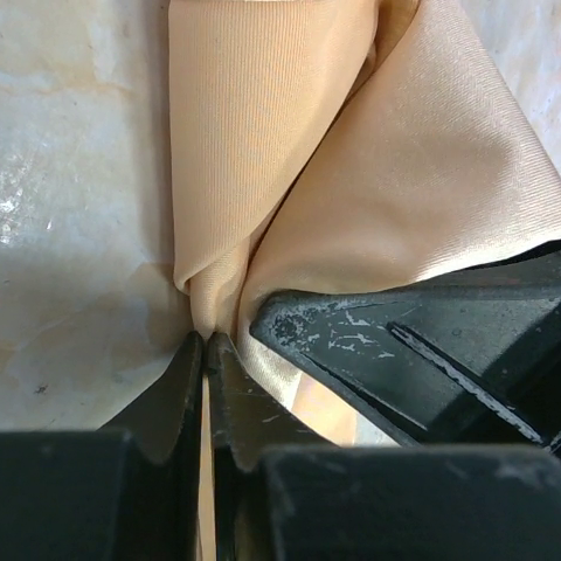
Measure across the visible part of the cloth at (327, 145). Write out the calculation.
Actual span ≈ 8.9 cm
Edge pixels: (176, 235), (485, 53)
Apparent span = √((485 − 176)² + (235 − 53)²) = 359 px
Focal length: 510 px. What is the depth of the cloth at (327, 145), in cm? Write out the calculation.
Depth = focal length × actual span / apparent span = 510 × 8.9 / 359 = 12.6 cm
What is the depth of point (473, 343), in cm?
13.2
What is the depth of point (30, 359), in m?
0.114
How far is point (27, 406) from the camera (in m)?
0.118
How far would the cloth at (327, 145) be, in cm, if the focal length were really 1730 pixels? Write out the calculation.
Depth = focal length × actual span / apparent span = 1730 × 8.9 / 359 = 42.9 cm
